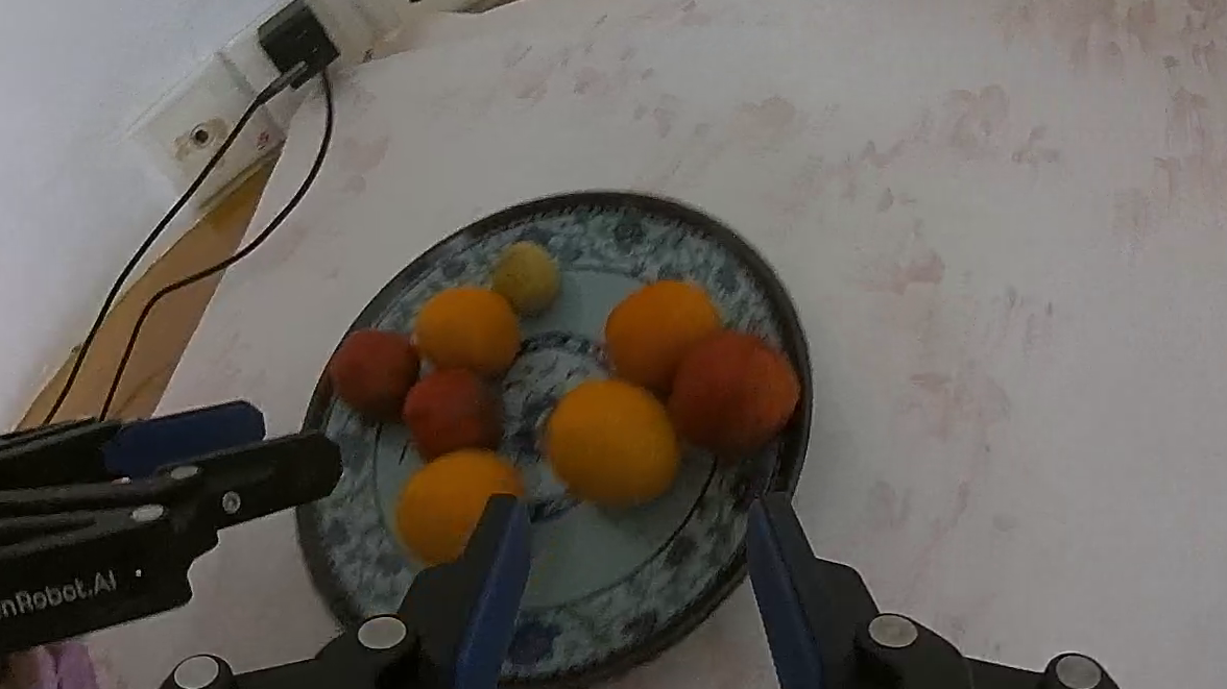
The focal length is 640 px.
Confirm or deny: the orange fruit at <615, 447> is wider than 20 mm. Yep.
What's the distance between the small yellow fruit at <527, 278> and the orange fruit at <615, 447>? ~8.2 cm.
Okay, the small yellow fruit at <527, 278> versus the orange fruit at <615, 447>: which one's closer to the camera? The orange fruit.
